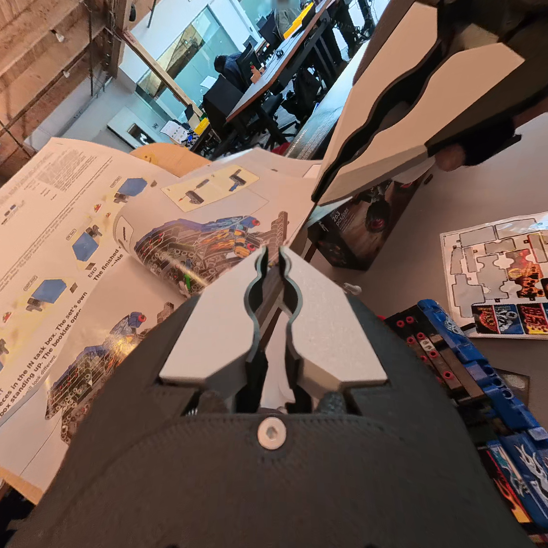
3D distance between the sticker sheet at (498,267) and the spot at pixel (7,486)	83.3 inches
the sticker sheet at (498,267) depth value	9.9 inches
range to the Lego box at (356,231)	12.5 inches
